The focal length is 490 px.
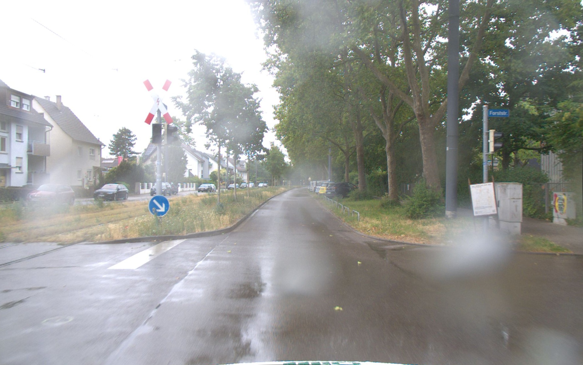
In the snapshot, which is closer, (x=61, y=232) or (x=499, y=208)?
(x=499, y=208)

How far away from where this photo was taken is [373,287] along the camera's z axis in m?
7.48

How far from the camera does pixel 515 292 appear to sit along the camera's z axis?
7006mm

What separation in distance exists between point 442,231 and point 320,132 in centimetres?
3304

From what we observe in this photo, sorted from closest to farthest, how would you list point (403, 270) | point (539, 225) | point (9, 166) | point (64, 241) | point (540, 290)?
1. point (540, 290)
2. point (403, 270)
3. point (64, 241)
4. point (539, 225)
5. point (9, 166)

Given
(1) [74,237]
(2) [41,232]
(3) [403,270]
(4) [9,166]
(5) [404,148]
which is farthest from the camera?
(4) [9,166]

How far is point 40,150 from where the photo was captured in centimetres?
4738

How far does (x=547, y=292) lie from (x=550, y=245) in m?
6.08

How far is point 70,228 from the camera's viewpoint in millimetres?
16539

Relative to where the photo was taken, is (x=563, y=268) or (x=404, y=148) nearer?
(x=563, y=268)

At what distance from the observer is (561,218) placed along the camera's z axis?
54.2 feet

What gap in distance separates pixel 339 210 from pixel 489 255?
16284 mm

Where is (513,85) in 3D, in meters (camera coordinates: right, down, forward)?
(10.04, -4.14, 22.73)

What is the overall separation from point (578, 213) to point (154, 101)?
45.7 feet

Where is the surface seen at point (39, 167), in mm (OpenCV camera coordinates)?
(-25927, -1161, 49399)

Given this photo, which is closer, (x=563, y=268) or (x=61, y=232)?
(x=563, y=268)

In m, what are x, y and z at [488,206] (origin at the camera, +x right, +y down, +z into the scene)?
(5.46, 0.73, 13.91)

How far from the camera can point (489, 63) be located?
1872cm

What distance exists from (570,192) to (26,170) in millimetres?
45456

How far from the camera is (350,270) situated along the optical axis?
29.4ft

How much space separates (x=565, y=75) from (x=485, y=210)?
411 inches

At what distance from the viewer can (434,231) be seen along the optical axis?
15.8 metres

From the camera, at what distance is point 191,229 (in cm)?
1450
